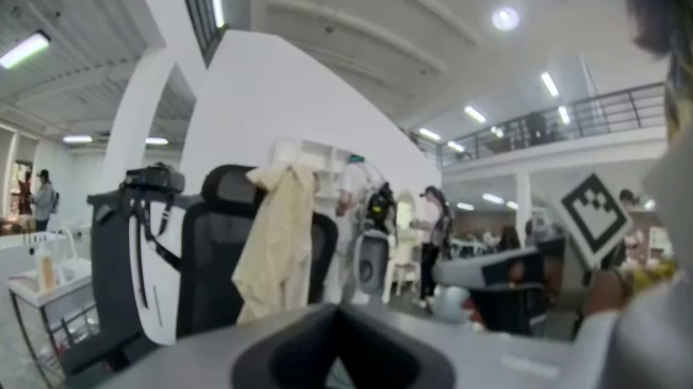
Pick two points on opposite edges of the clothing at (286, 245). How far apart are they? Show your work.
Physical size ≈ 17.3 cm
Endpoints: (246, 242), (311, 248)
Size in pixels = √((311 - 246)² + (248 - 242)²) = 65 px
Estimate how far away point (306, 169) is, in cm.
48.6
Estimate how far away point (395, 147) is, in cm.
280.0
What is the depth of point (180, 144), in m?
3.32
